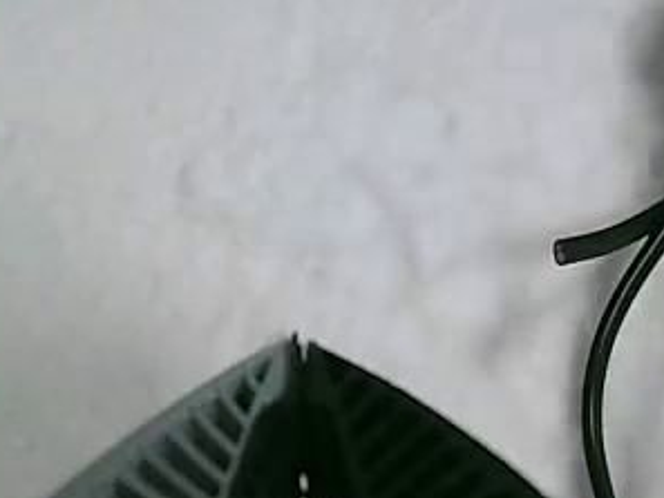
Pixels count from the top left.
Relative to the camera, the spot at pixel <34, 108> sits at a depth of 24 cm.
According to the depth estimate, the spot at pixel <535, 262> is 21 cm from the camera.
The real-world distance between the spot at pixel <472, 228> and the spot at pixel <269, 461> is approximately 11 cm.
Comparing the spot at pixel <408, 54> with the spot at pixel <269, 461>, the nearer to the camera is the spot at pixel <269, 461>.
